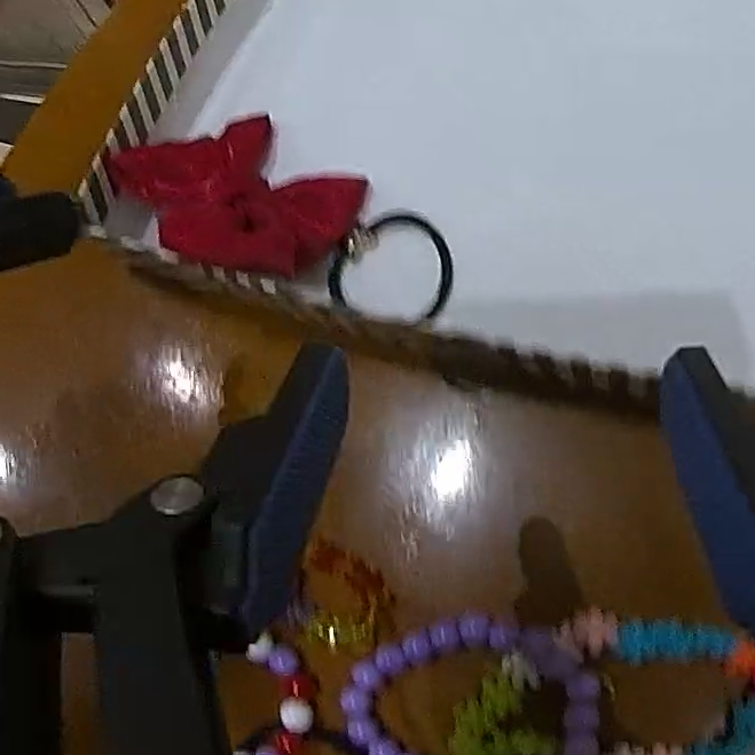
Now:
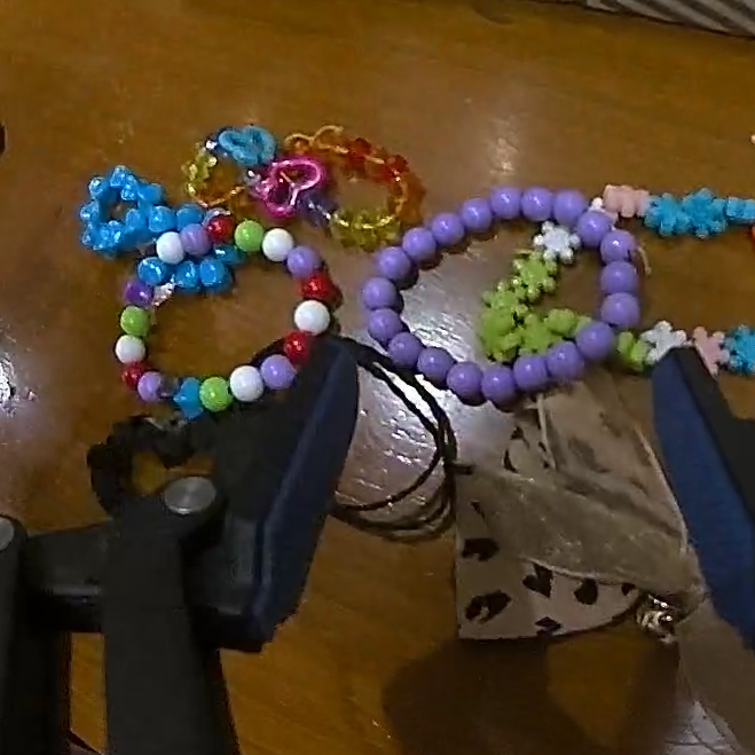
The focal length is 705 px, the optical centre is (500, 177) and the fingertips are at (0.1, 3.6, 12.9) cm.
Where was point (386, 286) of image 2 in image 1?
[362, 697]
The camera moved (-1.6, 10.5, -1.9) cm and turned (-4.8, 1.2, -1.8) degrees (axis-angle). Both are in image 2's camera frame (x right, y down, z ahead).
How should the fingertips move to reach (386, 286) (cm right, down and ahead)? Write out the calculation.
In image 1: (362, 697)
Lens distortion: too large to triangulate
Depth by eye ~ 18.8 cm
Right of the camera = (x - centre x) * depth / focal length = (386 - 500) * 18.8 / 705 = -3.0 cm
Down from the camera = (y - centre y) * depth / focal length = (286 - 177) * 18.8 / 705 = 2.9 cm
Offset = (right, down, depth) - fingertips = (-3.0, 2.9, 18.8) - (0.1, 3.6, 12.9) = (-3.1, -0.7, 5.9) cm
Between the fingers? no
